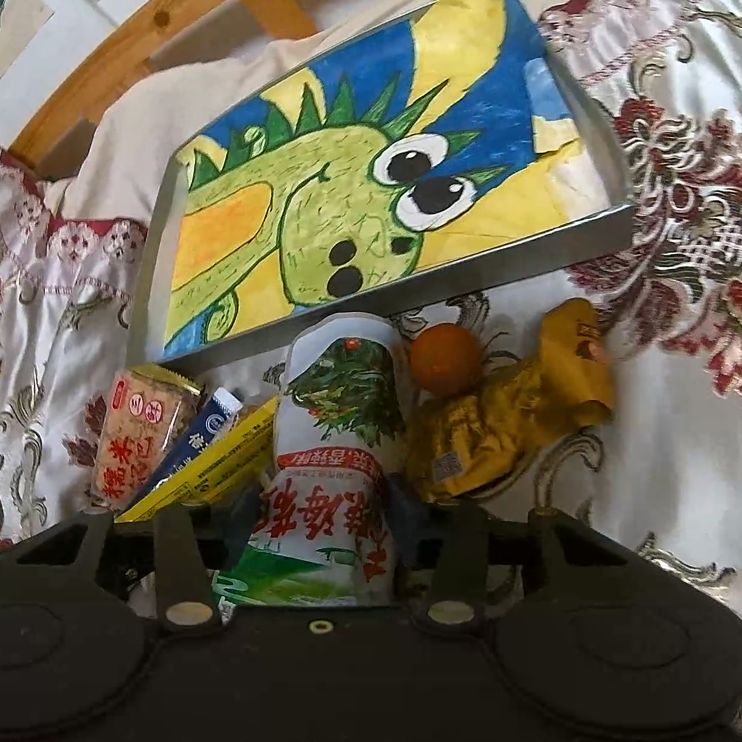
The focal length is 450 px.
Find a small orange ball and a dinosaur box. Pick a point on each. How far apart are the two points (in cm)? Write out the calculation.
Small orange ball: pixel (443, 354), depth: about 19.5 cm
Dinosaur box: pixel (424, 162), depth: about 25.8 cm
Gap in the image plane: about 12.8 cm
Depth gap = 25.8 - 19.5 = 6.3 cm
Total distance = sqrt(gap in the image plane^2 + depth gap^2) = sqrt(12.8^2 + 6.3^2) = 14.3 cm
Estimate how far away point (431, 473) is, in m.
0.18
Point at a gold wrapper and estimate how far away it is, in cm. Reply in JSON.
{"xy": [467, 440], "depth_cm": 17.6}
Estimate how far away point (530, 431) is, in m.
0.16
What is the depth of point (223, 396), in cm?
28.1
